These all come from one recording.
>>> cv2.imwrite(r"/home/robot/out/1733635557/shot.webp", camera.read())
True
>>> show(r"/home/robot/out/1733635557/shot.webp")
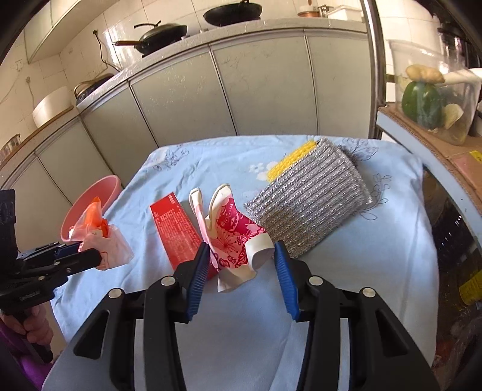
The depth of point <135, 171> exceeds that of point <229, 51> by 37 cm.
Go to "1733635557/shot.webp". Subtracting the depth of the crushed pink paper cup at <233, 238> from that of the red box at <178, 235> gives 6 cm.
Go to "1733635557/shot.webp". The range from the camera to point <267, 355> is 11 cm.
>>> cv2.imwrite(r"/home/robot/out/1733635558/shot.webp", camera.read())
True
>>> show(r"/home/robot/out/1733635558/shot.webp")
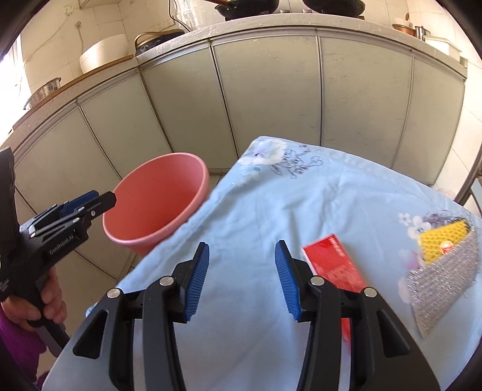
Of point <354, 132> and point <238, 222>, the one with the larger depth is point <354, 132>.
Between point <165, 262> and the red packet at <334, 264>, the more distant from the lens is point <165, 262>.
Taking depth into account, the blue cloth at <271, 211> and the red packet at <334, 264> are 11 cm apart.
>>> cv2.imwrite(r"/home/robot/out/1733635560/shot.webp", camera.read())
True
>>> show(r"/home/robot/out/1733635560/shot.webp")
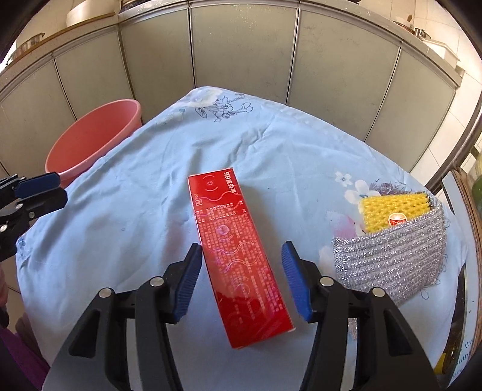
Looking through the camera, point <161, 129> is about 23 cm away.
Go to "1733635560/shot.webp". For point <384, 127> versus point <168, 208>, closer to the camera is point <168, 208>.
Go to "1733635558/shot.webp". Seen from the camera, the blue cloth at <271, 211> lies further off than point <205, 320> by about 8 cm.
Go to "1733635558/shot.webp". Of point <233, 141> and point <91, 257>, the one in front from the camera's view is point <91, 257>.
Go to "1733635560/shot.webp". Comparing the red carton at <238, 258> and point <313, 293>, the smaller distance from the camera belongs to point <313, 293>.
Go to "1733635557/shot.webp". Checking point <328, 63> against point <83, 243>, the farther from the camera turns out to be point <328, 63>.
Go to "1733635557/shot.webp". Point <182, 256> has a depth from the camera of 17 cm.
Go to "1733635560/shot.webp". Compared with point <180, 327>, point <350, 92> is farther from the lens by 43 cm.
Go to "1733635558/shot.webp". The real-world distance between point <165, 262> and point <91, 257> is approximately 59 cm.
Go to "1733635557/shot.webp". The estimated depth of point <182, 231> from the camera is 19 cm.
